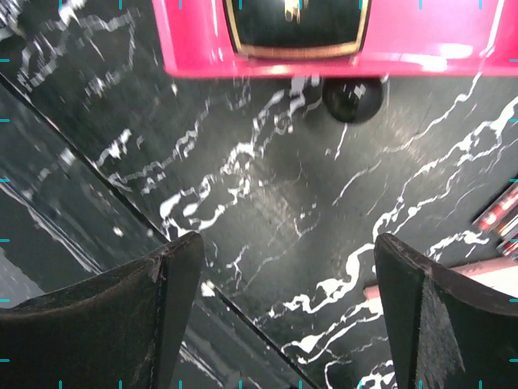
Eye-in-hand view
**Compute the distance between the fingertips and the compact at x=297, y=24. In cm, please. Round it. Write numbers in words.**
Ten centimetres.

